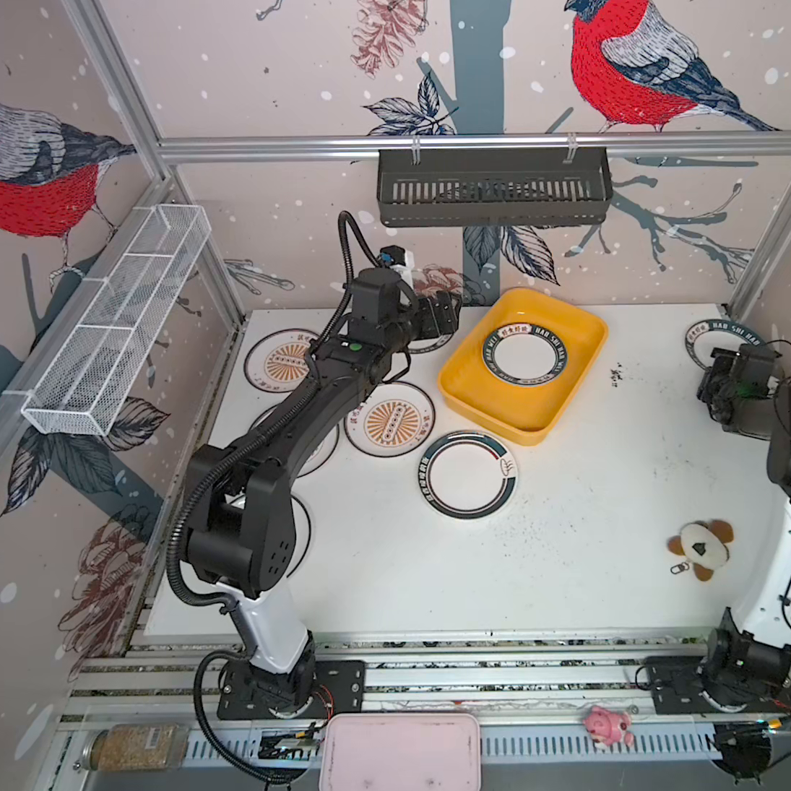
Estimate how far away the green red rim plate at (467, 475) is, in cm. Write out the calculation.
Endpoints: (415, 475), (519, 475)
Actual span ≈ 18.8 cm
Apparent span = 519 - 415 = 104 px
Focal length ≈ 520 px
Depth = focal length · actual span / apparent span = 520 · 18.8 / 104 = 94.0 cm
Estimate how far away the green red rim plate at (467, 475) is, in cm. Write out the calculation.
Endpoints: (467, 430), (467, 520)
Actual span ≈ 16.7 cm
Apparent span = 520 - 430 = 90 px
Depth = focal length · actual span / apparent span = 520 · 16.7 / 90 = 96.5 cm
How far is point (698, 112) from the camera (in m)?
0.927
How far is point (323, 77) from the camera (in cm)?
87.7
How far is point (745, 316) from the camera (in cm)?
124.6
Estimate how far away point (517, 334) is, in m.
1.159
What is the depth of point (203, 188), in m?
1.018
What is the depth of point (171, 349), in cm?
101.7
